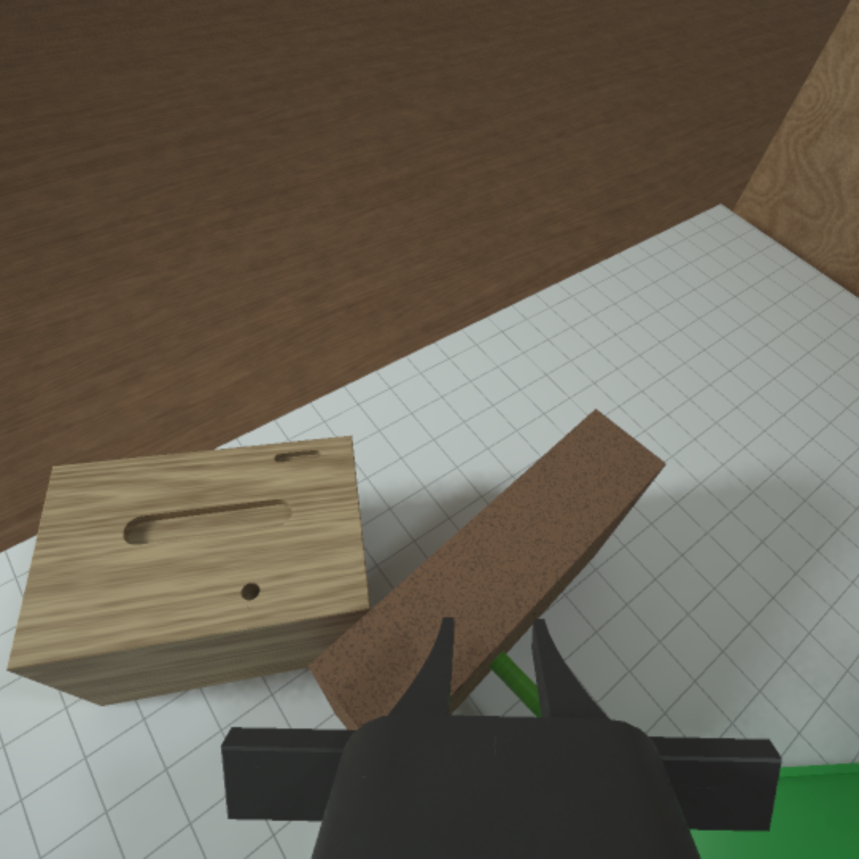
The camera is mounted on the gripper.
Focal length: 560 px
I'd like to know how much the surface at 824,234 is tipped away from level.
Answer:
90 deg
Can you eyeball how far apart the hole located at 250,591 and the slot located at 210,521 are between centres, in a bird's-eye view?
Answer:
4 cm
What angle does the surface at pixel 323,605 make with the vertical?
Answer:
90 deg
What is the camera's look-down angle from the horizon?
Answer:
56 deg
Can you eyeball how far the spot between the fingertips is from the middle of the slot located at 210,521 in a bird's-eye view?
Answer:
12 cm
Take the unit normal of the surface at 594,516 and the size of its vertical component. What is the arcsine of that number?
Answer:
90 deg
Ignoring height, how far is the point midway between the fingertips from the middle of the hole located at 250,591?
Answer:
9 cm
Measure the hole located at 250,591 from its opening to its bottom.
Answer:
1 cm
